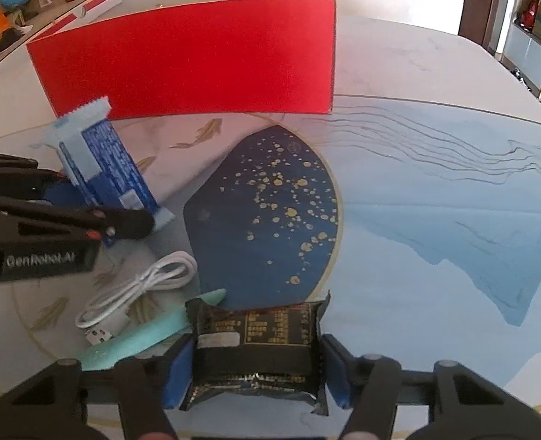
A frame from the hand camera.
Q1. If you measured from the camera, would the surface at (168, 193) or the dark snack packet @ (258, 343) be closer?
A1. the dark snack packet @ (258, 343)

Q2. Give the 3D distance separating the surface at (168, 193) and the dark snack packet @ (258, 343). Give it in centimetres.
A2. 14.9 centimetres

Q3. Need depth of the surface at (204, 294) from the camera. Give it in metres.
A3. 0.177 metres

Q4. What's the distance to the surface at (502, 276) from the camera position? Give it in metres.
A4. 0.183 metres

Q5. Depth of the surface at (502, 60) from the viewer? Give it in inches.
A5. 85.4 inches

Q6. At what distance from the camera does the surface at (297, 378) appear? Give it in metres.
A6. 0.115 metres

